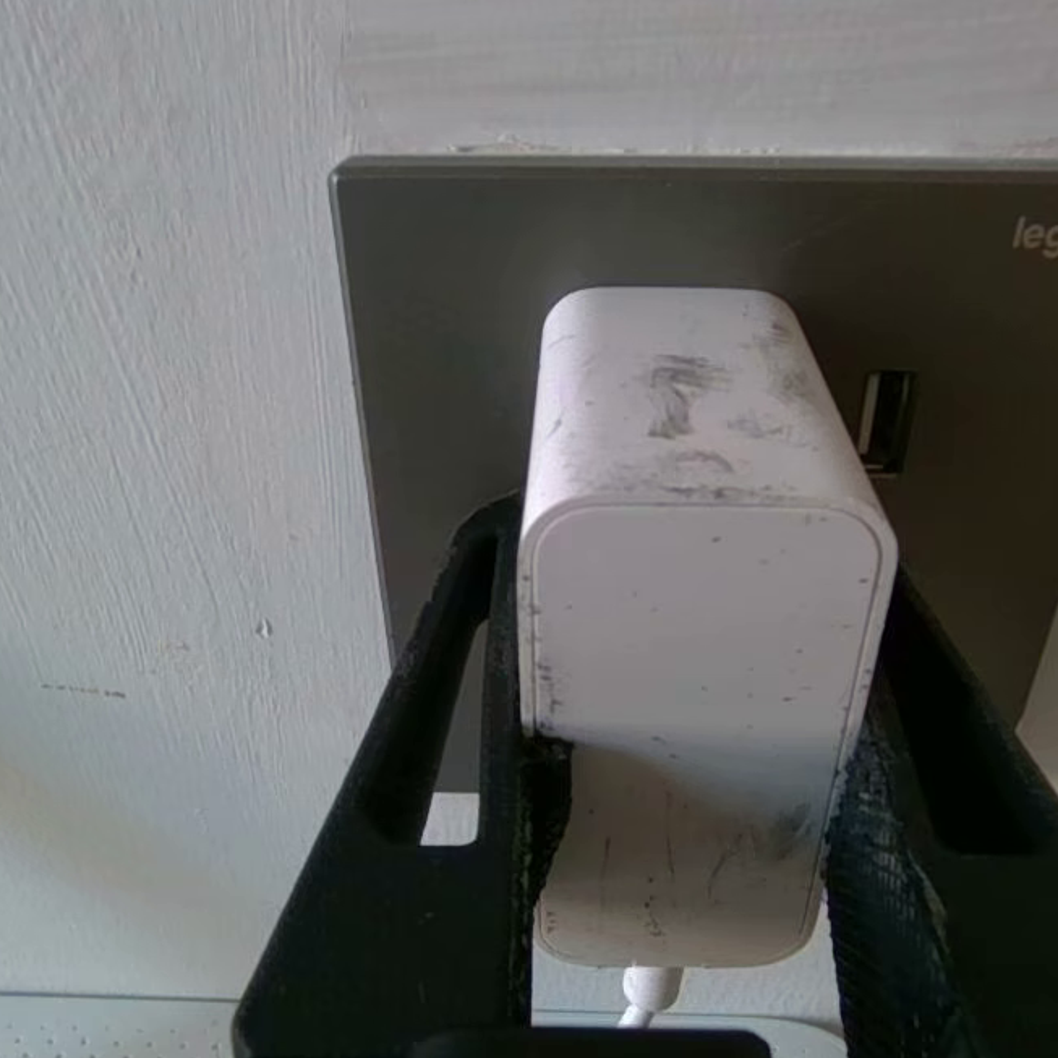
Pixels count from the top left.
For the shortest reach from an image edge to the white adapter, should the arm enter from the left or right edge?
right
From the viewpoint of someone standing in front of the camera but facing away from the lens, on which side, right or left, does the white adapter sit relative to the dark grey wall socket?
left
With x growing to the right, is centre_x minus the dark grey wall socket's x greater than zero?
no
